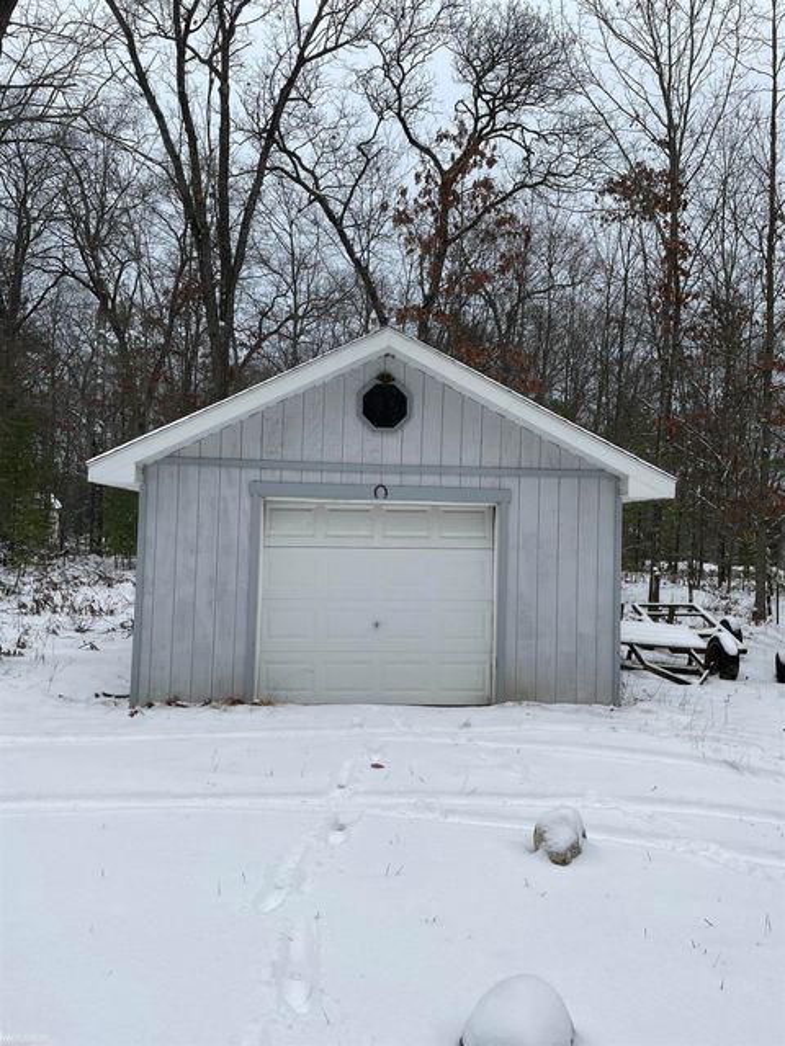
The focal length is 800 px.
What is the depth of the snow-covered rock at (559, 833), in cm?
427.3
